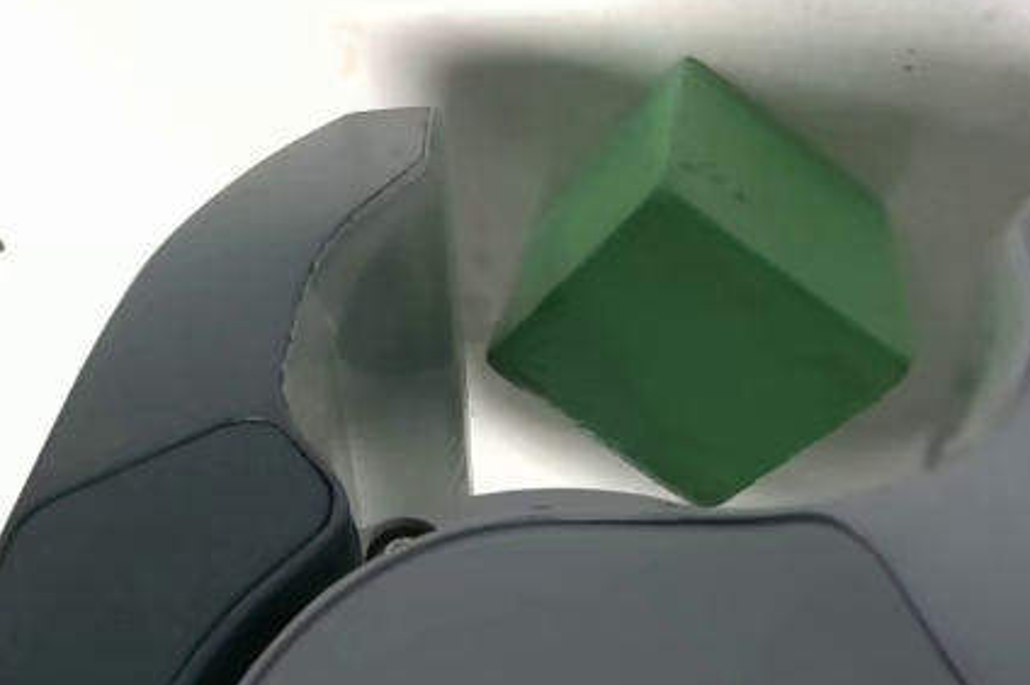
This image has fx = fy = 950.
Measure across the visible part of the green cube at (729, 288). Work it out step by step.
Actual size ≈ 5.3 cm
Edges: (609, 445), (828, 159)
Size in the image = √((828 - 609)² + (445 - 159)²) = 360 px
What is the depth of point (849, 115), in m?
0.14
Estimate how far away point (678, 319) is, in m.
0.12
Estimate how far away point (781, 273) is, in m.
0.11
